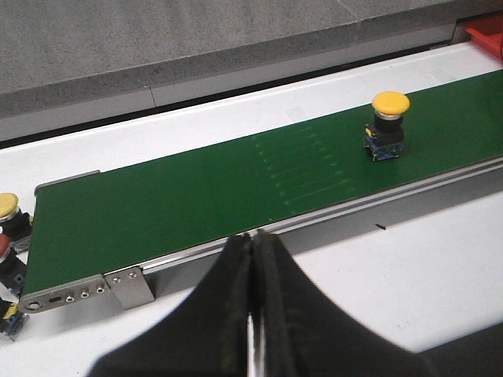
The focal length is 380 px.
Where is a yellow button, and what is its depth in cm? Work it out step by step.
Position in the image: (388, 102)
Edge pixels: (372, 102), (409, 102)
Span in the image = 409 - 372 = 37 px
True span ≈ 3.8 cm
Distance from the camera = focal length × true span / span in the image = 380 × 3.8 / 37 = 39.0 cm
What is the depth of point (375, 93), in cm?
67.4
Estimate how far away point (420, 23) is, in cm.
69.8
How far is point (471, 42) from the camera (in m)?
0.757
